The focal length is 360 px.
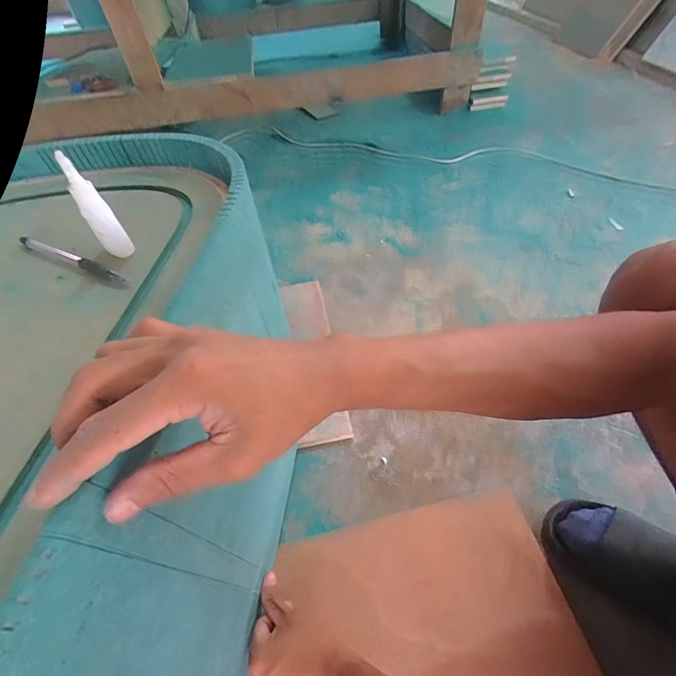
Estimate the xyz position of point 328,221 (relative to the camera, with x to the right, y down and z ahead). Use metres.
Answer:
(-0.027, -0.317, 0.996)

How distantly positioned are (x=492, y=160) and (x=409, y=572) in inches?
44.80

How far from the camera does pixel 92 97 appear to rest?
1121 mm

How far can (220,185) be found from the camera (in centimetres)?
39.1

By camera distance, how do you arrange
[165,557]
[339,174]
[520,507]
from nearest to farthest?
[165,557]
[520,507]
[339,174]

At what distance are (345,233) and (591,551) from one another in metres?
0.799

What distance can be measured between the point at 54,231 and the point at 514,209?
991mm

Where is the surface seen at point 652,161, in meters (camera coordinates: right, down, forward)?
(0.891, -0.501, 1.034)

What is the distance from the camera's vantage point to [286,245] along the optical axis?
941 millimetres

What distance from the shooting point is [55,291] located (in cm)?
30.3

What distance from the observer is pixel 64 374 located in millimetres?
249

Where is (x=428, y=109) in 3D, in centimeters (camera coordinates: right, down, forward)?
(30.8, -77.9, 124.4)

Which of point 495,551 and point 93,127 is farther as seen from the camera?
point 93,127

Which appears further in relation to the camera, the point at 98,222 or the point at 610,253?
the point at 610,253

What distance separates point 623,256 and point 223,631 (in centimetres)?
98.8

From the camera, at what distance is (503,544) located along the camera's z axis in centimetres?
48.8

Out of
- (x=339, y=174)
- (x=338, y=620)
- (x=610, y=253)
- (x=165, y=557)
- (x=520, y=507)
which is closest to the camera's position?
(x=165, y=557)

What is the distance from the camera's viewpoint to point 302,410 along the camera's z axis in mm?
197

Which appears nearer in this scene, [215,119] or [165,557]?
[165,557]

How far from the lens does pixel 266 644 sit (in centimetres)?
39.1

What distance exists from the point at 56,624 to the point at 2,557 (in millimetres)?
57

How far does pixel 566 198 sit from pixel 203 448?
112.5cm

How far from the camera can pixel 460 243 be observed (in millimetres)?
907
